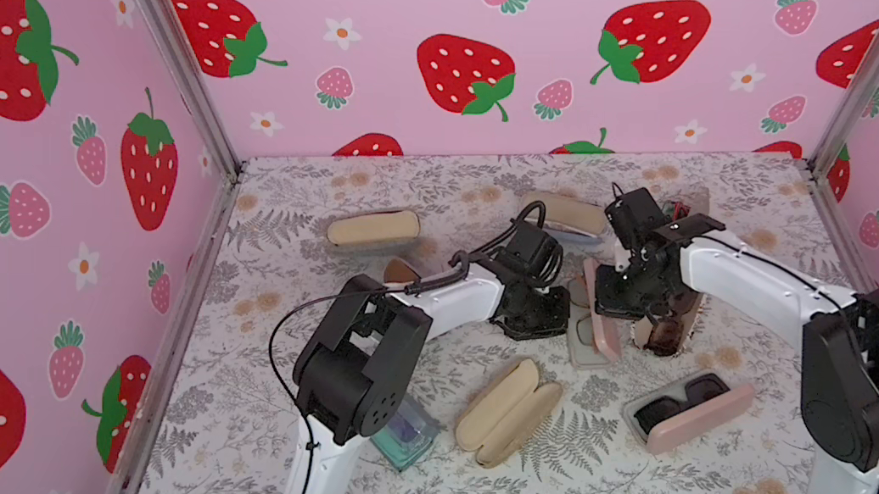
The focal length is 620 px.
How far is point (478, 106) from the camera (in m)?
1.18
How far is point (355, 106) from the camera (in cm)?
117.7
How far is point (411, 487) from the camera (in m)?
0.85
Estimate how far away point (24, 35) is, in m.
0.73
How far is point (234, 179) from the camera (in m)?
1.24
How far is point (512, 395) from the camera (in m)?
0.91
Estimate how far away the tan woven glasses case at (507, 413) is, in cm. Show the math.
Edges: (483, 389), (531, 437)
Actual span ≈ 9.4 cm
Span in pixels = √((531 − 483)² + (437 − 389)²) = 68 px
Distance = focal length × actual span ÷ span in pixels = 620 × 9.4 ÷ 68 = 85.7 cm
